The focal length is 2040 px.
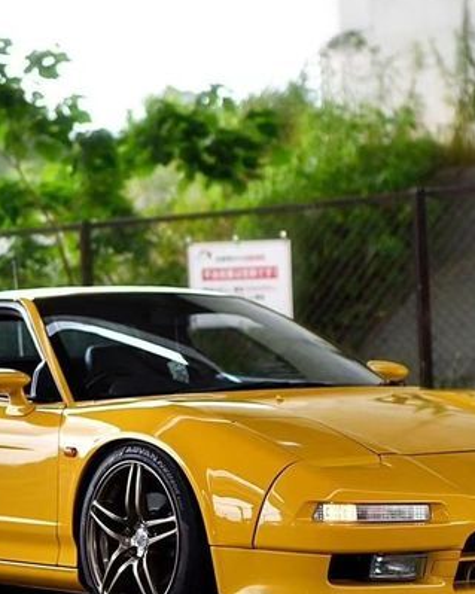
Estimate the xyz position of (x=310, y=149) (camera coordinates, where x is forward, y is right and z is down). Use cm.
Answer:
(1973, 71, -143)

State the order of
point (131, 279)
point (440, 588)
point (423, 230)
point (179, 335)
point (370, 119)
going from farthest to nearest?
1. point (370, 119)
2. point (131, 279)
3. point (423, 230)
4. point (179, 335)
5. point (440, 588)

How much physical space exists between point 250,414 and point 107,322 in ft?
3.98

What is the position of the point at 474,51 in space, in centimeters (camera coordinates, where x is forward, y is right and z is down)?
(2128, 247, -256)

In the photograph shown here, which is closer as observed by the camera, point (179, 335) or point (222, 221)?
point (179, 335)

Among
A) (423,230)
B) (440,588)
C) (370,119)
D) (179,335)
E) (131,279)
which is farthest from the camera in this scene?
(370,119)

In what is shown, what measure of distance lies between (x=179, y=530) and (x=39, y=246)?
34.5ft

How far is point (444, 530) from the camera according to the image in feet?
21.8

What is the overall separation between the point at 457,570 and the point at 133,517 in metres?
1.19

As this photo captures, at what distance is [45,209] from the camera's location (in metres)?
17.6

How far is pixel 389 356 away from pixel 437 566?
11.7 metres

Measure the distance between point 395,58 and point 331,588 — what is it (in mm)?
15668

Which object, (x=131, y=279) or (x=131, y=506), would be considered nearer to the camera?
(x=131, y=506)

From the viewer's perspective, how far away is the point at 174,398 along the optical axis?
24.9ft

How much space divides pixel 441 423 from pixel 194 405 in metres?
0.91

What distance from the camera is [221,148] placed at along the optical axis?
17.5m

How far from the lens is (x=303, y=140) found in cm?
2021

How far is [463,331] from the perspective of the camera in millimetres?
18324

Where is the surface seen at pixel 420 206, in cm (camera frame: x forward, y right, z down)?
(1260, 113, -56)

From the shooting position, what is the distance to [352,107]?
21551mm

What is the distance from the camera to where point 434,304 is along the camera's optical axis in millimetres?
18736

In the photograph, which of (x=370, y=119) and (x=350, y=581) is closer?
(x=350, y=581)

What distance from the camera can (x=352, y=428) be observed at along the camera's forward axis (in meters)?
7.21
